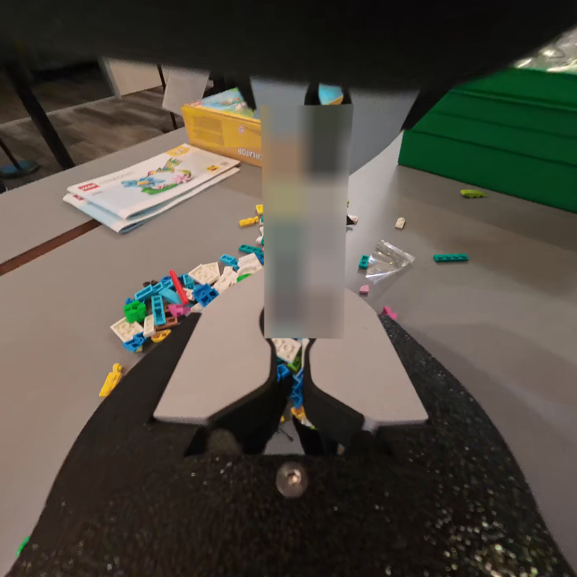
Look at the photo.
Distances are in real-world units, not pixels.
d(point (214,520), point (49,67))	426.4 cm.
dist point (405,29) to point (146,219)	34.6 cm.
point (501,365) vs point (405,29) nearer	Point (405,29).
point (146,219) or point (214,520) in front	Point (214,520).
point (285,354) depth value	19.6 cm.
